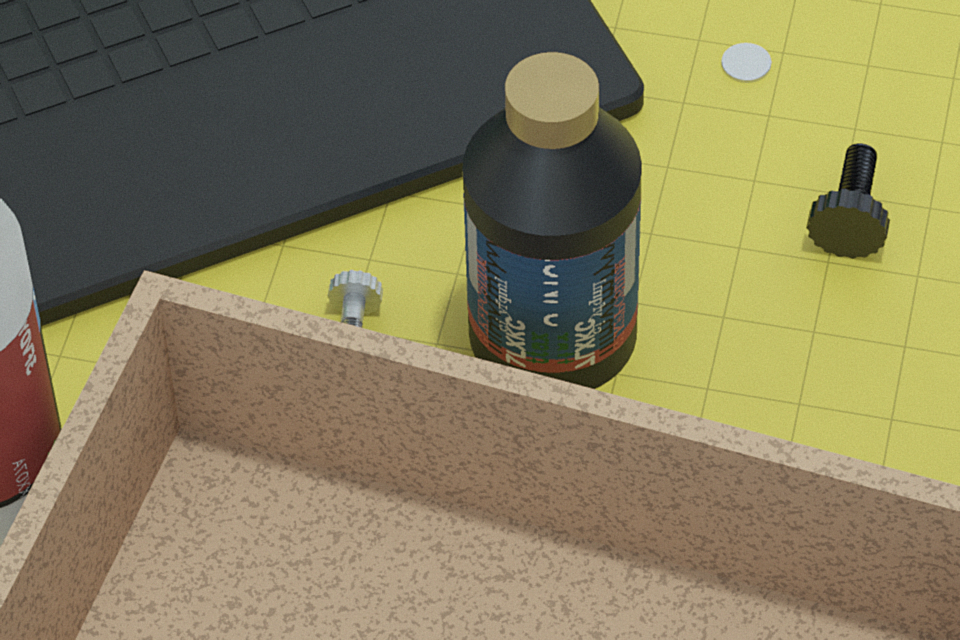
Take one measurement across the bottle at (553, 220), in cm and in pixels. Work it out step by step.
True span ≈ 5.8 cm
Opposite edges: (464, 220), (640, 220)
Span in pixels = 640 − 464 = 176 px
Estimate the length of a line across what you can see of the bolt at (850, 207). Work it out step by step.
True span ≈ 4.2 cm
Opposite edges: (841, 256), (864, 144)
Span in pixels = √((864 − 841)² + (256 − 144)²) = 114 px
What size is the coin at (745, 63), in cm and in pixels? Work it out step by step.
True span ≈ 1.8 cm
Opposite edges: (722, 63), (770, 63)
Span in pixels = 770 − 722 = 48 px
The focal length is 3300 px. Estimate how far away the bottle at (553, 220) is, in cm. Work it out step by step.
Distance = focal length × true span ÷ span in pixels = 3300 × 5.8 ÷ 176 = 108.8 cm
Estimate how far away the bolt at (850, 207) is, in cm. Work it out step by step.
Distance = focal length × true span ÷ span in pixels = 3300 × 4.2 ÷ 114 = 121.6 cm
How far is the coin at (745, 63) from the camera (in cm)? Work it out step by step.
Distance = focal length × true span ÷ span in pixels = 3300 × 1.8 ÷ 48 = 123.8 cm
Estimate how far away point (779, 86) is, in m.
1.229
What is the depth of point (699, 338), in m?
1.158
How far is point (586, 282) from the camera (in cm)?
109.5
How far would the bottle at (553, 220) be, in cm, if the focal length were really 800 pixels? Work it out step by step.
Distance = focal length × true span ÷ span in pixels = 800 × 5.8 ÷ 176 = 26.4 cm
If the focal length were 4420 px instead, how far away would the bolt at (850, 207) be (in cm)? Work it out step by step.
Distance = focal length × true span ÷ span in pixels = 4420 × 4.2 ÷ 114 = 162.8 cm
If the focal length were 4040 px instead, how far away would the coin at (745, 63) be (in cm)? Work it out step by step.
Distance = focal length × true span ÷ span in pixels = 4040 × 1.8 ÷ 48 = 151.5 cm
